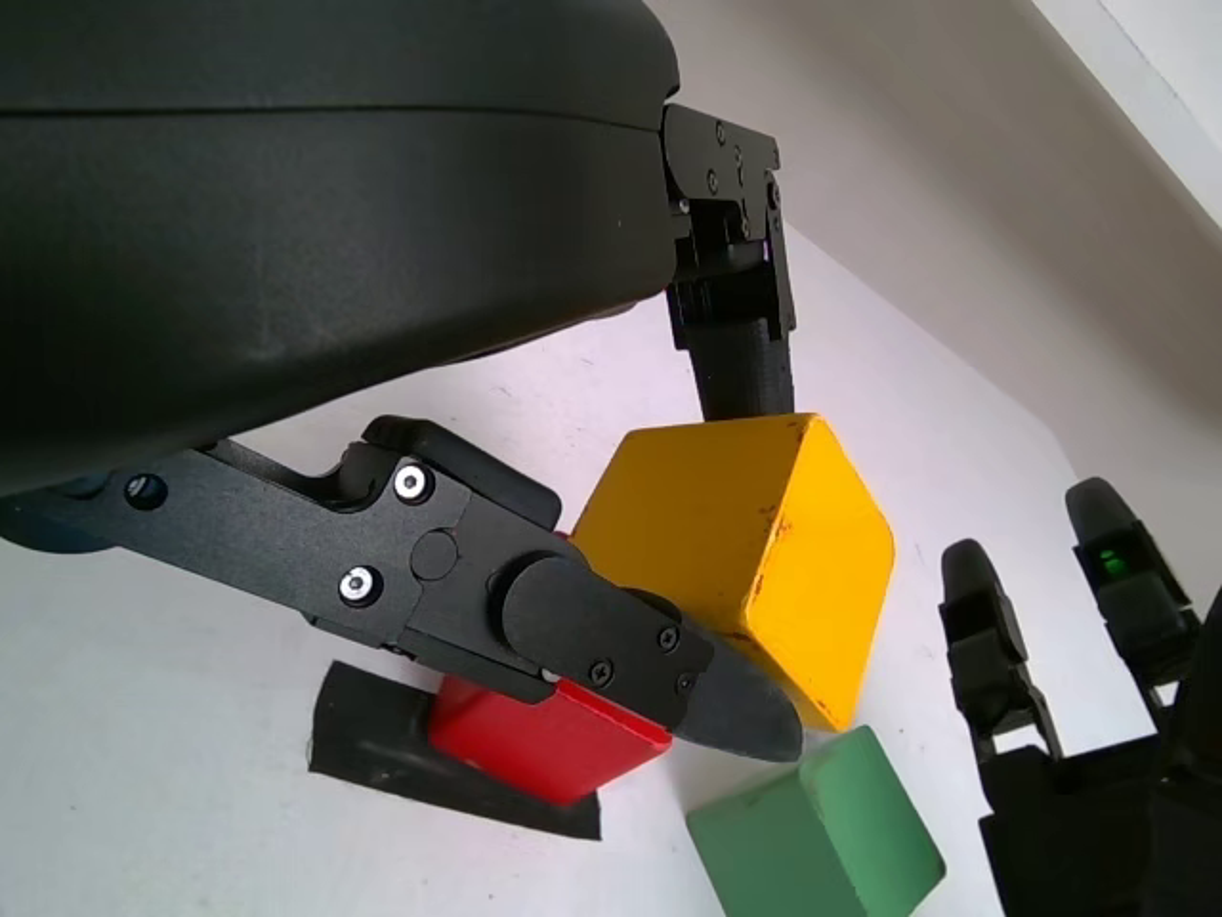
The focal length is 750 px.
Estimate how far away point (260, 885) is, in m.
0.152
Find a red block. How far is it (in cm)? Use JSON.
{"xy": [558, 749], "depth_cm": 18.2}
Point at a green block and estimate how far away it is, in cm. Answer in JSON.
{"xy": [825, 841], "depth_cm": 20.0}
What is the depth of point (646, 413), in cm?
31.8
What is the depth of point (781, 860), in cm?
20.9
